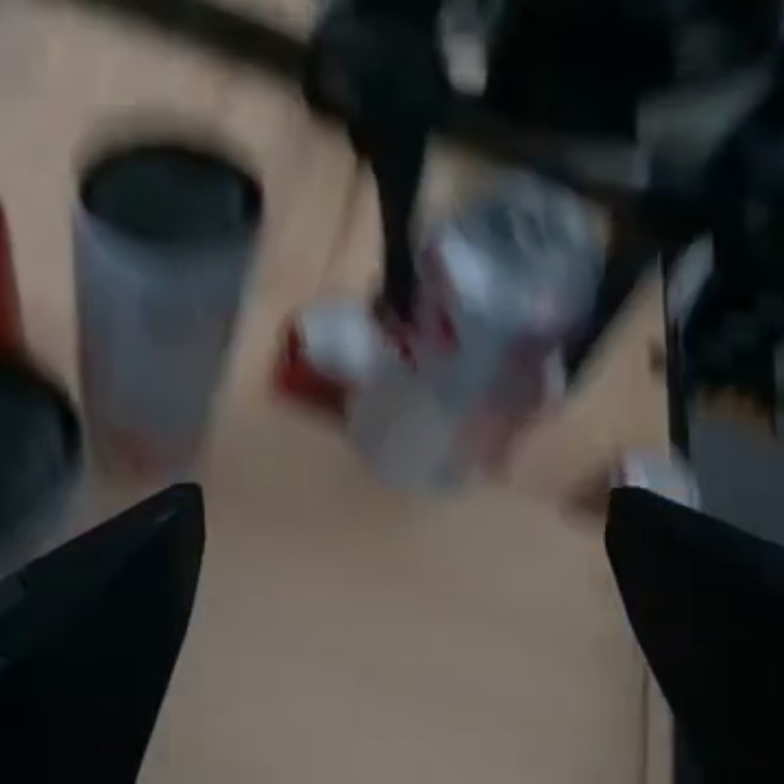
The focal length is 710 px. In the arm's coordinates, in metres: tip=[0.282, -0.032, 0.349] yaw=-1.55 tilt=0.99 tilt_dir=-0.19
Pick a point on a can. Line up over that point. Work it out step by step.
Can: at (486, 327)
Where the gripper would land: (218, 742)
Offset right in the picture ≈ 0.056 m
Offset up in the picture ≈ 0.106 m
Picture right, in the arm's axes = (cos(yaw), sin(yaw)) = (cos(-1.55), sin(-1.55)) = (0.021, -1.000)
Picture up, in the arm's axes = (-sin(yaw), cos(yaw)) = (1.000, 0.021)
Move = offset right · picture right + offset up · picture up = 0.056 · (0.021, -1.000) + 0.106 · (1.000, 0.021) = (0.107, -0.054) m
Target = tip + move = (0.282, -0.032) + (0.107, -0.054) = (0.389, -0.086) m
Length of the move = √(0.107² + (-0.054)²) = 0.120 m
Lined up before moving (within 0.02 m)? 0.120 ≥ 0.02, so no
